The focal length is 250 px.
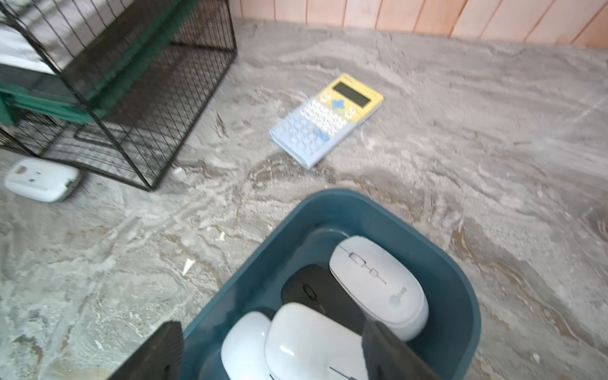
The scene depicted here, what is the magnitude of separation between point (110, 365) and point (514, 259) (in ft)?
1.42

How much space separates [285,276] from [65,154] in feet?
1.26

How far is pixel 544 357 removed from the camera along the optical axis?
0.25m

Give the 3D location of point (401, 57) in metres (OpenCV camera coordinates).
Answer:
(0.164, -0.212, 0.450)

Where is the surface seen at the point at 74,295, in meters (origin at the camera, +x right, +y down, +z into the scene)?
(-0.264, 0.114, 0.250)

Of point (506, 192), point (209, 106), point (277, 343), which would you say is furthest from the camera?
point (209, 106)

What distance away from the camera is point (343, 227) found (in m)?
0.29

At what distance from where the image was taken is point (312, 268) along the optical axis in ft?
0.85

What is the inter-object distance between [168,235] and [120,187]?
0.356ft

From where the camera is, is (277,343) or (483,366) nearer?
(277,343)

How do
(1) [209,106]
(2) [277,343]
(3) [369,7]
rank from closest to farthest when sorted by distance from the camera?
(2) [277,343], (1) [209,106], (3) [369,7]

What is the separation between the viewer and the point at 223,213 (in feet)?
1.00

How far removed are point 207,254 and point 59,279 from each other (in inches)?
7.04

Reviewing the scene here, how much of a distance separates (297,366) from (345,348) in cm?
4.1

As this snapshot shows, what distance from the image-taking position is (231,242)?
0.944ft

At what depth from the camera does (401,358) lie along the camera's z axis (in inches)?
3.02

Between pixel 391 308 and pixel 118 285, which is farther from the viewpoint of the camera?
pixel 118 285

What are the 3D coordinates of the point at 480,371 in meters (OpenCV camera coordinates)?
(0.157, 0.153, 0.242)

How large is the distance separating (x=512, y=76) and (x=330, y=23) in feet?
1.05

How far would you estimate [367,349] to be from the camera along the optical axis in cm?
10.0

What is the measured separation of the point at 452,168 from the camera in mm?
346

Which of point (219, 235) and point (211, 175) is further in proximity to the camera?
point (211, 175)

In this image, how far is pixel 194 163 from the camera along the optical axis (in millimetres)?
339
